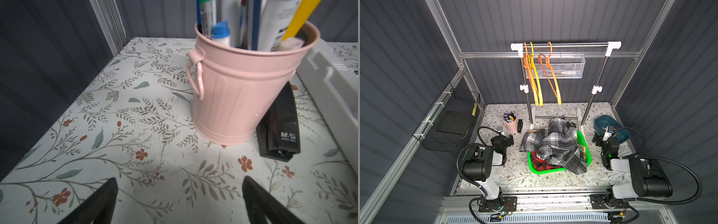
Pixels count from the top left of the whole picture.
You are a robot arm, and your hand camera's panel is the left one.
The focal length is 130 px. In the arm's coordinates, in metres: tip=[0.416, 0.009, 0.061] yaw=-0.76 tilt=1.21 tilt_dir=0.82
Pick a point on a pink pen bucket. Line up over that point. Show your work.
Pink pen bucket: at (242, 92)
Going straight down, the gripper lands at: (181, 196)
Offset right in the picture ≈ 0.053 m
Offset up in the picture ≈ 0.052 m
Picture right, in the arm's axes = (cos(yaw), sin(yaw)) = (cos(-0.76), sin(-0.76)) = (0.725, -0.689)
Picture up, in the arm's axes = (-sin(yaw), cos(yaw)) = (0.689, 0.725)
Move = offset right × picture right + offset up × picture up = 0.053 × (0.725, -0.689) + 0.052 × (0.689, 0.725) = (0.074, 0.001) m
New position = tip + move = (0.416, 0.009) + (0.074, 0.001) = (0.490, 0.010) m
Distance to move = √(0.074² + 0.001²) = 0.074 m
Lined up to begin with (within 0.02 m)? 0.074 ≥ 0.02, so no
